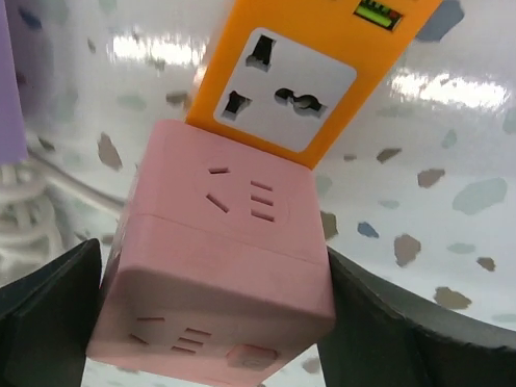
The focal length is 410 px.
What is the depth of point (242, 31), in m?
0.122
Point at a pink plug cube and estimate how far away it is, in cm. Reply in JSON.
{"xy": [217, 291], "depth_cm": 10.4}
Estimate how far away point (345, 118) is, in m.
0.137
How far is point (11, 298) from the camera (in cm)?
9.0
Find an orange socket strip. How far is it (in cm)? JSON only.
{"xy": [325, 16], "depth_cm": 11.5}
